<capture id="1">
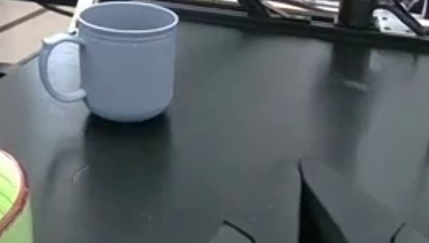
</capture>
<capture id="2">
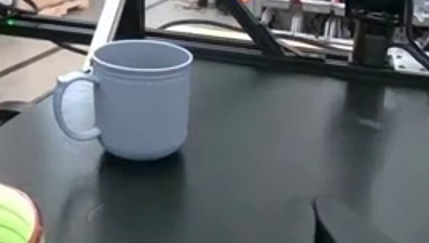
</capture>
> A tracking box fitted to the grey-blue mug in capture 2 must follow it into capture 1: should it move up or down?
up
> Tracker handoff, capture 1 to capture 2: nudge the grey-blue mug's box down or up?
down
